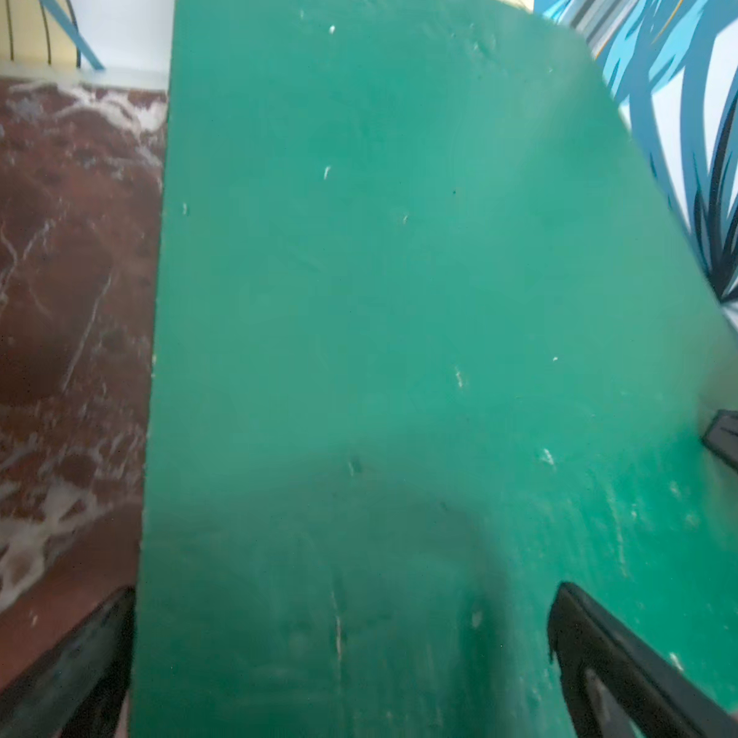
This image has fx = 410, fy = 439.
wrist cam says up or down from the tool axis for the lid at (396,288)? Answer: up
How much approach distance remains between the fingertips and the lid at (396,288)? A rough figure will do. Answer: 0.07 metres
Horizontally speaking, is the lid at (396,288) right of the tool tip? Return a boolean. Answer: true
